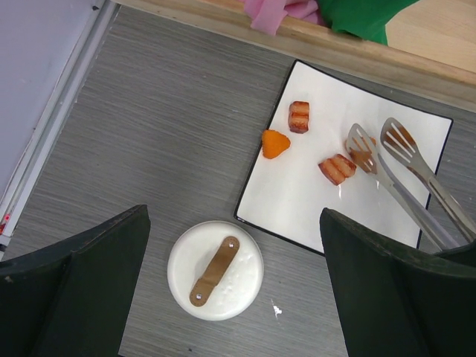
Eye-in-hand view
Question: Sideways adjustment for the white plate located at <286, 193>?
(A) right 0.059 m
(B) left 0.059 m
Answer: A

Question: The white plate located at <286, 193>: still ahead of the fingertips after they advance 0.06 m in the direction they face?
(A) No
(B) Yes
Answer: B

